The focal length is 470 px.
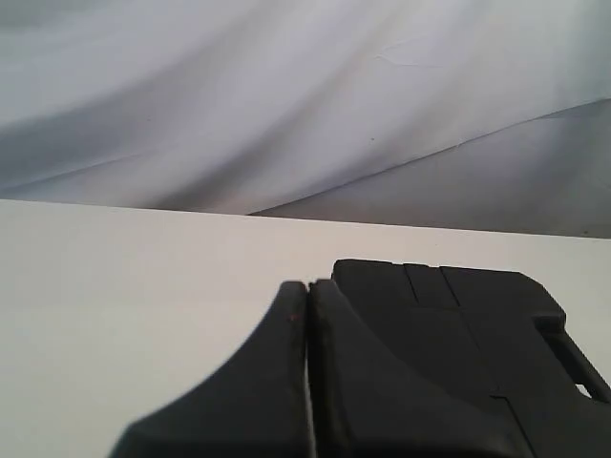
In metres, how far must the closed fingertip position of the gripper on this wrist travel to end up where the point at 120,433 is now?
0.282

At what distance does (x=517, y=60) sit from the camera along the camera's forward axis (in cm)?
83.7

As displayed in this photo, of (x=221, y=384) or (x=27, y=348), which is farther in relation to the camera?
(x=27, y=348)

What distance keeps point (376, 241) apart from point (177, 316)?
293 millimetres

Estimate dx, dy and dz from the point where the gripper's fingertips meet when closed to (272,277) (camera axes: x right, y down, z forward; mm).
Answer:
(-37, 48, 418)

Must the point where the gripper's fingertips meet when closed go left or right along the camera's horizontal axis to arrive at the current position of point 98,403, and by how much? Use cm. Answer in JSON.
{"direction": "left", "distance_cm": 15.6}

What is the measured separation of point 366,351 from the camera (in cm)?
8.2

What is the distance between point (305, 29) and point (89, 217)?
461 millimetres

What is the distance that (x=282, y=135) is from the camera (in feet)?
2.843

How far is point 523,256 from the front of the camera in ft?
2.083

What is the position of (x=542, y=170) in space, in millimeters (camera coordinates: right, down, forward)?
(464, -73, 921)

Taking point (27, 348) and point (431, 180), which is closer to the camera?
point (27, 348)

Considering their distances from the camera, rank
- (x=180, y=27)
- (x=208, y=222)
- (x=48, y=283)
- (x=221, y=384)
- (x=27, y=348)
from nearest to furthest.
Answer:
(x=221, y=384)
(x=27, y=348)
(x=48, y=283)
(x=208, y=222)
(x=180, y=27)

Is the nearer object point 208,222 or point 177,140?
point 208,222

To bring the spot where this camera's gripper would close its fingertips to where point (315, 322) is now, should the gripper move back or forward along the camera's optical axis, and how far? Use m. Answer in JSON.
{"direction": "back", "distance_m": 0.023}

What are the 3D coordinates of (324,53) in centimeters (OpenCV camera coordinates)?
(3.5, -26.7, 81.7)

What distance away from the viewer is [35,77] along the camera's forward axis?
0.812 metres

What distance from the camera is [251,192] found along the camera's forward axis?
2.982 ft

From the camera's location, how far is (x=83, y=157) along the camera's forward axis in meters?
0.870

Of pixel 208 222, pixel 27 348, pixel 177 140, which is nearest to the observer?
pixel 27 348

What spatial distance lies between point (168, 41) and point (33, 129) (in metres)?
0.293

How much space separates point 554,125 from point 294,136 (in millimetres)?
485

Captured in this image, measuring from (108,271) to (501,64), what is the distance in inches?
28.54

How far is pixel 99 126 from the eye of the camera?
0.847 metres

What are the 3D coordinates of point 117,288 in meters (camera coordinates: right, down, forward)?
(-0.194, 0.084, 0.494)

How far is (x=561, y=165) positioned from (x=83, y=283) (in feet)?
2.817

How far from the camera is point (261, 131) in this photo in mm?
861
